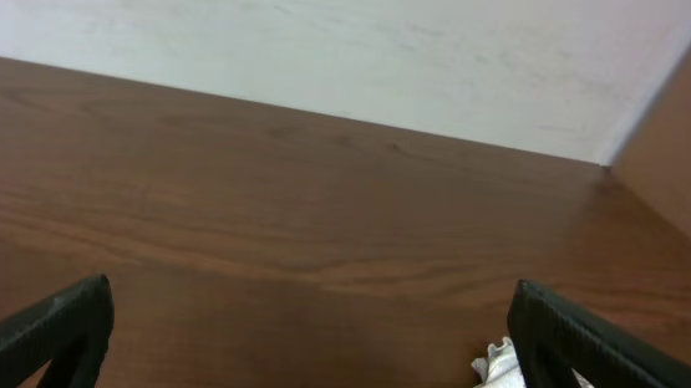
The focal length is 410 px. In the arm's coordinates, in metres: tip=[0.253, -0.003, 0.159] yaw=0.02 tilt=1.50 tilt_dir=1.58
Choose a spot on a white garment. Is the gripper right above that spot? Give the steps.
White garment: at (501, 363)
Where the gripper would land: below the picture
Offset right in the picture ≈ 0.139 m
Offset up in the picture ≈ 0.091 m
Picture right, in the arm's axes = (cos(yaw), sin(yaw)) = (cos(0.02), sin(0.02)) = (1.000, 0.020)
Picture up, in the arm's axes = (-sin(yaw), cos(yaw)) = (-0.020, 1.000)
Move = offset right × picture right + offset up × picture up = 0.139 × (1.000, 0.020) + 0.091 × (-0.020, 1.000) = (0.137, 0.094) m
Goal = tip + move = (0.253, -0.003) + (0.137, 0.094) = (0.390, 0.091) m
Distance to move = √(0.137² + 0.094²) = 0.166 m
Lined up (within 0.02 m)? 0.166 ≥ 0.02, so no
